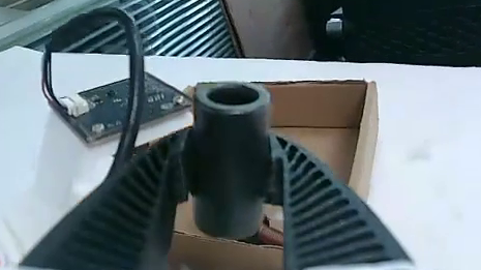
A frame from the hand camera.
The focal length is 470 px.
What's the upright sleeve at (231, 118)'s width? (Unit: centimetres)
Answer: 2.2 centimetres
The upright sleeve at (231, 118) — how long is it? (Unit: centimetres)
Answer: 4.1 centimetres
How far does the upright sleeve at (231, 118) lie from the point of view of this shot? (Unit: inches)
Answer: 4.3 inches
